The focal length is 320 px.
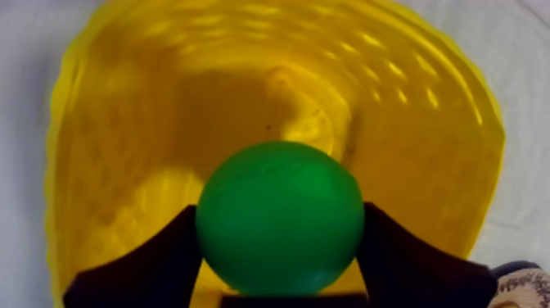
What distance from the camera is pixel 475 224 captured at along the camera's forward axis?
13.3cm

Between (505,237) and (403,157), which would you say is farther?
(505,237)

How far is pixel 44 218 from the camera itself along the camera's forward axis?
199mm

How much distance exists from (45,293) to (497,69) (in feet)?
1.52

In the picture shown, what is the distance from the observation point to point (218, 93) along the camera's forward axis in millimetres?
190

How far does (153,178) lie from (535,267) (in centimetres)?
43.2

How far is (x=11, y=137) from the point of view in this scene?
18.1 cm

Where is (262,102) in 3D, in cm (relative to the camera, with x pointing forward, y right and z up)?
(19.7, -0.8, 3.4)

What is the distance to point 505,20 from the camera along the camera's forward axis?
21.7 cm

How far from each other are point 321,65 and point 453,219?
117 millimetres

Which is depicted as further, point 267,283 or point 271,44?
point 271,44

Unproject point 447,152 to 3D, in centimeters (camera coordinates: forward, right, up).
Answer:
(15.1, 9.2, 0.2)

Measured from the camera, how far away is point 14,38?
6.45 inches

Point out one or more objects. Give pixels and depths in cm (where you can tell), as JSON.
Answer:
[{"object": "pear", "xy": [279, 205]}, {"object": "yellow basket", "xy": [434, 123], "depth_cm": 15.5}]

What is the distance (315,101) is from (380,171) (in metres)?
0.06

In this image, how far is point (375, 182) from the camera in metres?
0.20

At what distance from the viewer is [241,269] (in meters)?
0.11

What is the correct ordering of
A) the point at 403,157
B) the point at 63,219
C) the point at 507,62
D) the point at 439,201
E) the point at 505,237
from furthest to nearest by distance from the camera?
1. the point at 505,237
2. the point at 507,62
3. the point at 403,157
4. the point at 439,201
5. the point at 63,219
